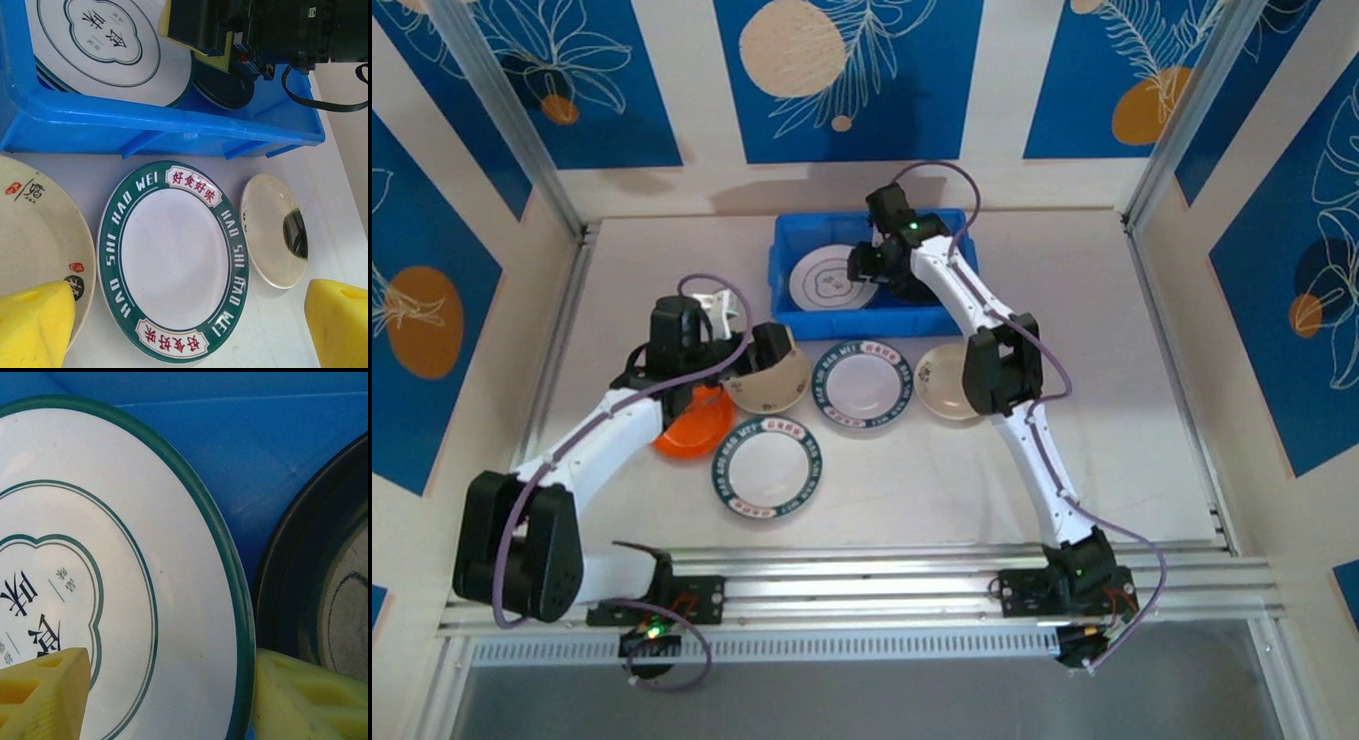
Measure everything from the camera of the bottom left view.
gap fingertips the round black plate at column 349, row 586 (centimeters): 7
